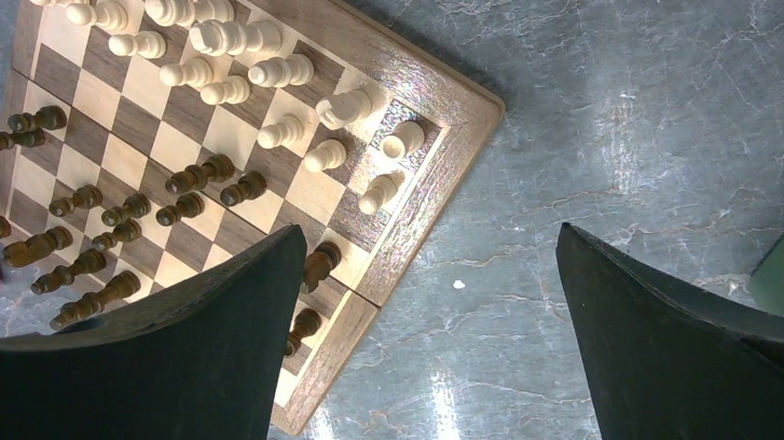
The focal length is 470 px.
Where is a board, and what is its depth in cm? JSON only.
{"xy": [143, 129], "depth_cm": 29.0}
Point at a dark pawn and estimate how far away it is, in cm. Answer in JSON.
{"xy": [90, 262], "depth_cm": 32.3}
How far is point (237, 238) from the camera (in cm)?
29.7
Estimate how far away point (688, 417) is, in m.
0.07
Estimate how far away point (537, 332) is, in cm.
29.7
